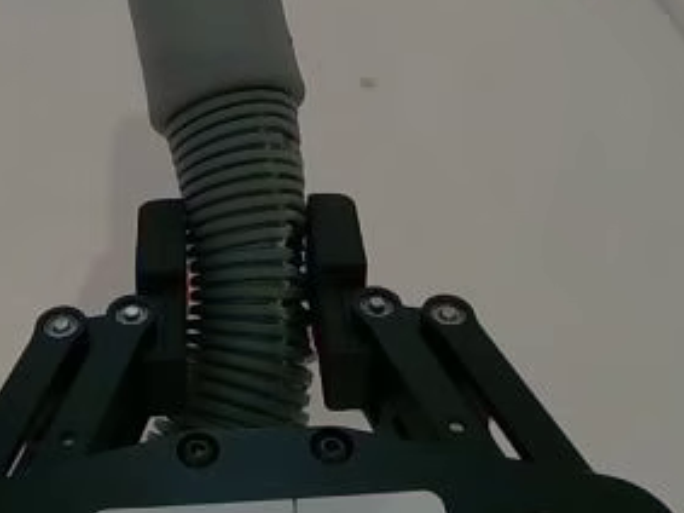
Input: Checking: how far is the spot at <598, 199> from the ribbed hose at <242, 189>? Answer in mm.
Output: About 202 millimeters
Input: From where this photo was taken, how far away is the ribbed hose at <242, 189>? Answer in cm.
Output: About 16.4 centimeters
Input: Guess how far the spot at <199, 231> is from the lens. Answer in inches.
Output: About 6.5 inches
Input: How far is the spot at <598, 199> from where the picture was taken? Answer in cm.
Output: About 33.8 centimeters
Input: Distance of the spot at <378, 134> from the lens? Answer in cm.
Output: About 31.8 centimeters
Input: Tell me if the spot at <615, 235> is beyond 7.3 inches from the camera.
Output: Yes
